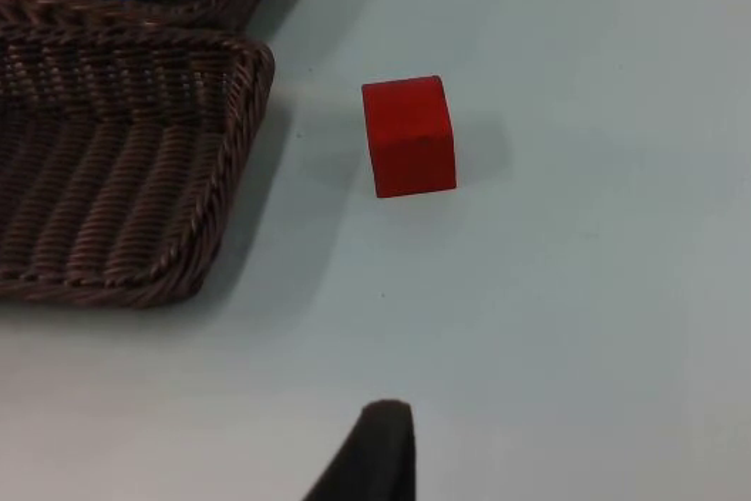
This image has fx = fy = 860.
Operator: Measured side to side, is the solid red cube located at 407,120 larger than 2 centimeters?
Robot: Yes
